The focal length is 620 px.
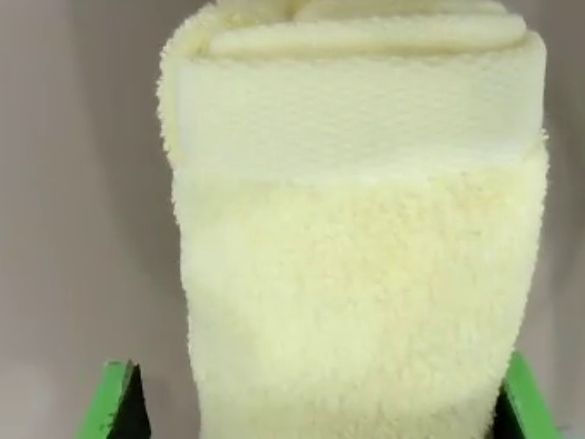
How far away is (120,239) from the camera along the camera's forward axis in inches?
6.44

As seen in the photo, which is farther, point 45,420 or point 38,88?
point 45,420

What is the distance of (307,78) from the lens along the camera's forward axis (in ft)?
0.28

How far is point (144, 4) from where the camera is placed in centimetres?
14.9

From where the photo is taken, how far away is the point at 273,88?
87mm

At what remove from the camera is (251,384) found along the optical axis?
4.14 inches

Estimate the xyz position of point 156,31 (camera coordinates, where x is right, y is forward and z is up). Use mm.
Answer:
(-35, 151, 48)

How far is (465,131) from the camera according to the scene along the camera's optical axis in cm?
9.0

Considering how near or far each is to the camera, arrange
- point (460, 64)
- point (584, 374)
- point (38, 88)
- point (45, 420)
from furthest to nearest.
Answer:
point (584, 374) > point (45, 420) > point (38, 88) > point (460, 64)

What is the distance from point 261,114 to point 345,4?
0.076 feet

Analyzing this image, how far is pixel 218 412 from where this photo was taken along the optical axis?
111 millimetres

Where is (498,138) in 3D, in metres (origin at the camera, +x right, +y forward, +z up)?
(0.032, 0.091, 0.012)

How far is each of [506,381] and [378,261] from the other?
0.05 metres

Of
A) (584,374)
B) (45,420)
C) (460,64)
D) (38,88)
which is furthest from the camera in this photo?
(584,374)

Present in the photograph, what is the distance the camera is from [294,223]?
0.10m

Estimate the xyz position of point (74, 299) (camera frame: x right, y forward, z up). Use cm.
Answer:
(-6.1, 16.6, -2.2)

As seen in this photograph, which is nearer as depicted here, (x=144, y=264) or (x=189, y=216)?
(x=189, y=216)

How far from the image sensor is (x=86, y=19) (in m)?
0.15

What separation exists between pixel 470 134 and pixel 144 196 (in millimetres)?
97

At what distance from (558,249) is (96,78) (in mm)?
147

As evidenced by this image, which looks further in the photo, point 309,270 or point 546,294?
point 546,294

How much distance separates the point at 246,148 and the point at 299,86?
12mm

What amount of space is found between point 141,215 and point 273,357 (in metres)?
0.07
